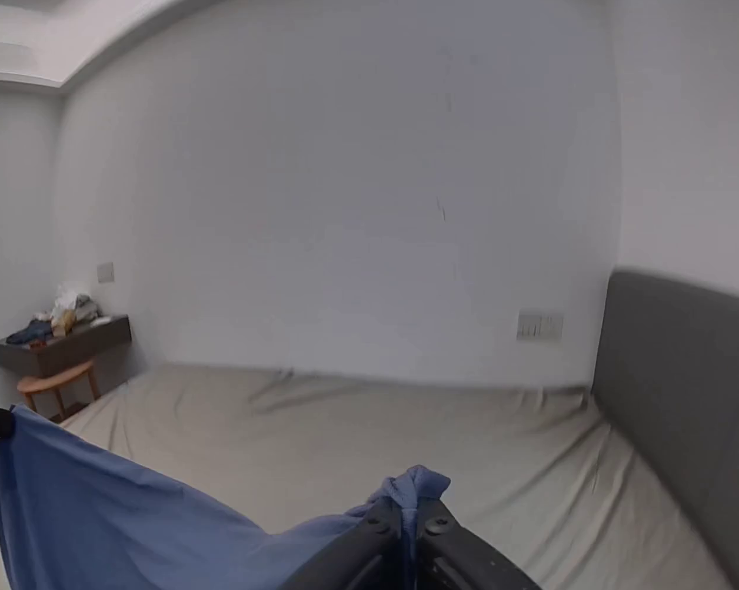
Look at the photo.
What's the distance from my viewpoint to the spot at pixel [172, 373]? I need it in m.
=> 1.393 m.
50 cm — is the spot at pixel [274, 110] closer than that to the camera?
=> Nope.
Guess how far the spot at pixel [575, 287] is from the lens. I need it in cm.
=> 108.6 cm.
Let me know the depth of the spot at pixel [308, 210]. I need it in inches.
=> 50.4 in.
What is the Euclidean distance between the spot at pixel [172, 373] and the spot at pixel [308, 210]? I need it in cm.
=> 96.7 cm.
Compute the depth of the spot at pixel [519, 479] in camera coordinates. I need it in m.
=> 0.647 m.
